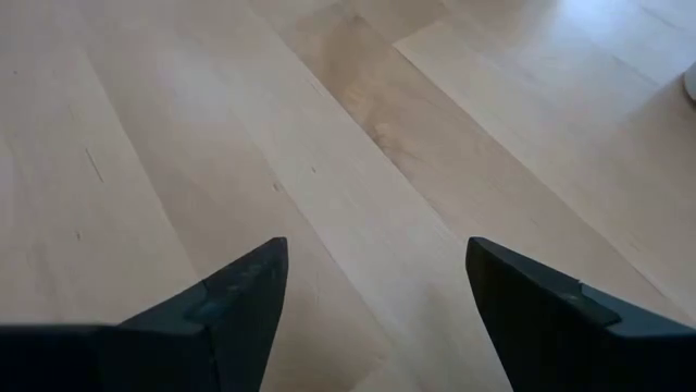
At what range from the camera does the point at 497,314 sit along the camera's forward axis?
93 mm

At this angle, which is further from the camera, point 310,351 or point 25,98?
point 25,98

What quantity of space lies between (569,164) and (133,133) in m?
0.214

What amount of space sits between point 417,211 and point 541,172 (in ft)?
0.201

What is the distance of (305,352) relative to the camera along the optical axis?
0.127 m

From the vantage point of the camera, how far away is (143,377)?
0.042 metres

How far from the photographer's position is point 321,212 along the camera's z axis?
6.03 inches

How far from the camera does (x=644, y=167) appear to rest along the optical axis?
0.520 ft

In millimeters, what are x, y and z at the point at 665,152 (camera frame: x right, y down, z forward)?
(148, -21, 162)

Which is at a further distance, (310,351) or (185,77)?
(185,77)

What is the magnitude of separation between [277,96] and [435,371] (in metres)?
0.148

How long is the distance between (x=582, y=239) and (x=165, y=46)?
24.3cm

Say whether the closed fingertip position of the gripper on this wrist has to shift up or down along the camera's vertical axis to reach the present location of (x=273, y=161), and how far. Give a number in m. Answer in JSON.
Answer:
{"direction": "up", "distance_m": 0.036}

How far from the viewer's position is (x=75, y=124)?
18.3 cm

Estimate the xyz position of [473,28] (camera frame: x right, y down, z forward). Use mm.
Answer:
(74, -100, 206)

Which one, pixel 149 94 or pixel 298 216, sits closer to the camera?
pixel 298 216

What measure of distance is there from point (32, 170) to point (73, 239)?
0.050m

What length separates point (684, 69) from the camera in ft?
0.610

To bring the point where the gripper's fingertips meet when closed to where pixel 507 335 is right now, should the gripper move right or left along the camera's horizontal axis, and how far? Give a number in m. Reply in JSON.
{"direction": "right", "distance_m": 0.030}

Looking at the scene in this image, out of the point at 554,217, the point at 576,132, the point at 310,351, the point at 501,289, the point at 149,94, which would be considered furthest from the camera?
the point at 149,94

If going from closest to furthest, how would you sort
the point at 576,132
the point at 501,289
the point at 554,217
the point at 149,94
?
the point at 501,289
the point at 554,217
the point at 576,132
the point at 149,94

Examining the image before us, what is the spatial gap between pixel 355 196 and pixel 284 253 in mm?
62

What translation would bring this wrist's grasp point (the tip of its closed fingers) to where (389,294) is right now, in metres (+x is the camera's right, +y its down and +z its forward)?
(0.006, 0.019, 0.027)

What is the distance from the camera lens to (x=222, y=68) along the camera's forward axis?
7.81 inches

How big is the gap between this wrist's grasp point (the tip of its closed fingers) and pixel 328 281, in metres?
0.038

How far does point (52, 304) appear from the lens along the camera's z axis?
13.8cm

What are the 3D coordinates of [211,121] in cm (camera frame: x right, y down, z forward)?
(-7.0, -4.0, 18.0)
